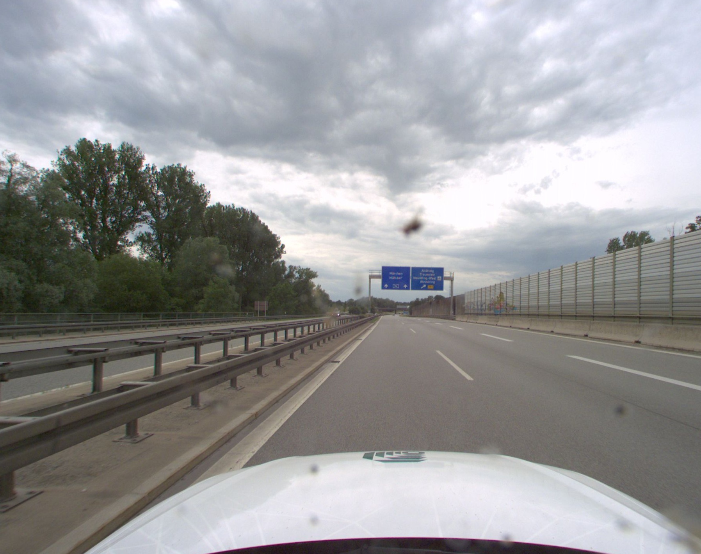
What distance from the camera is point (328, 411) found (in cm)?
577

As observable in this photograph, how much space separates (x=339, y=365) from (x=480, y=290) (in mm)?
39749

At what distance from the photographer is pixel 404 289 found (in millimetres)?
67992

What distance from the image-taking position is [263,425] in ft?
16.8

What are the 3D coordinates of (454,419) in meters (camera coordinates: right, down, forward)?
(1.48, 1.97, 5.05)

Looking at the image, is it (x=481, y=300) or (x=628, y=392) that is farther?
(x=481, y=300)

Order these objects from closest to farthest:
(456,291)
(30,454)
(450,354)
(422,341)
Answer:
(30,454) → (450,354) → (422,341) → (456,291)

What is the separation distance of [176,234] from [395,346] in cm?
7718

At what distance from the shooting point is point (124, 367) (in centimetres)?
907

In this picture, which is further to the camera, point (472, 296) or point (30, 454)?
point (472, 296)

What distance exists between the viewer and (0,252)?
1762 inches

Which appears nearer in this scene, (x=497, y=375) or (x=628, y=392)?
(x=628, y=392)

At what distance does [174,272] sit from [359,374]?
225 feet

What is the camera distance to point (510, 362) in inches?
400

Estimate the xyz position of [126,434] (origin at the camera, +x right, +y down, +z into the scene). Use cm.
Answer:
(-249, 177, 442)

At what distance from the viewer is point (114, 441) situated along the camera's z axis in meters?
4.19

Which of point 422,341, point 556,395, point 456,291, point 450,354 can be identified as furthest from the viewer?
point 456,291

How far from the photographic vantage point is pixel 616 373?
820 centimetres

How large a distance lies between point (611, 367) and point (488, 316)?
2973 centimetres

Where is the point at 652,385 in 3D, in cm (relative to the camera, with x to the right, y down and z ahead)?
(592, 209, 670)

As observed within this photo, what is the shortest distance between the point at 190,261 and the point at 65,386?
227 feet

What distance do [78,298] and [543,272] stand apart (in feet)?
153

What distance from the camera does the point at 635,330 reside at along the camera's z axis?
1446cm
